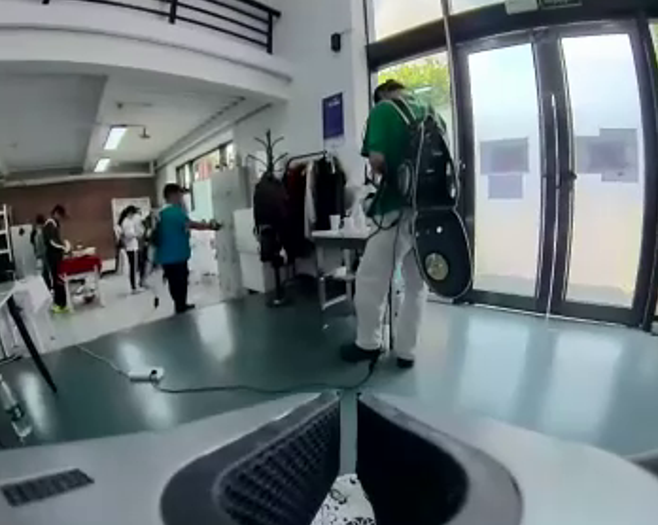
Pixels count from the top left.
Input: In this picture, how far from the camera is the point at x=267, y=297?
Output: It's 3149 mm away.
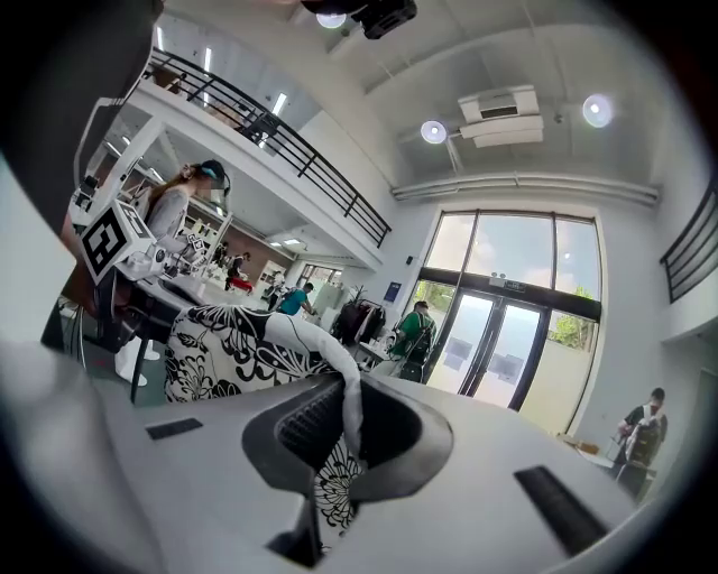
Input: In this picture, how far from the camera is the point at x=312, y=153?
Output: It's 2791 mm away.
